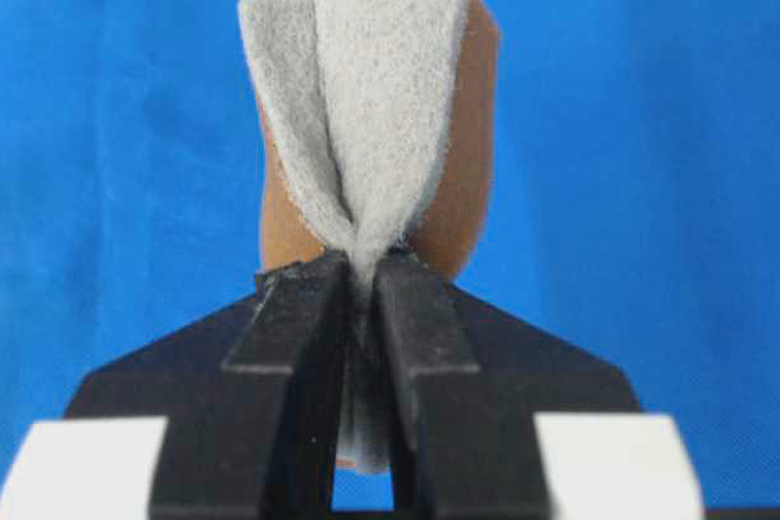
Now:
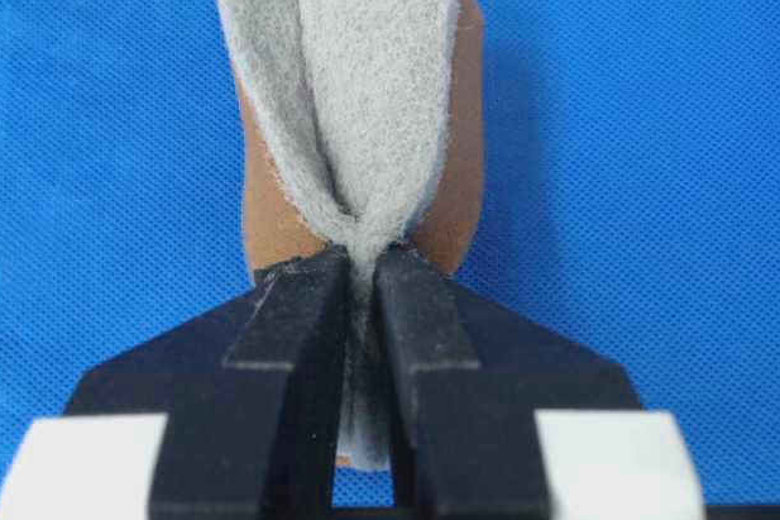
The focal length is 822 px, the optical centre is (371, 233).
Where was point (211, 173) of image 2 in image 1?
hidden
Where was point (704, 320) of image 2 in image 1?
hidden
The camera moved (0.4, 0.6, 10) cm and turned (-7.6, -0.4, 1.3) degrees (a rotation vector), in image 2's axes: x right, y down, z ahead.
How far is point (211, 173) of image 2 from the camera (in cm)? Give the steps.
In image 1: hidden, so can't triangulate
Estimated depth ~ 19.5 cm
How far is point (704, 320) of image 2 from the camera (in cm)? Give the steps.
In image 1: hidden, so can't triangulate
Estimated depth ~ 18.3 cm
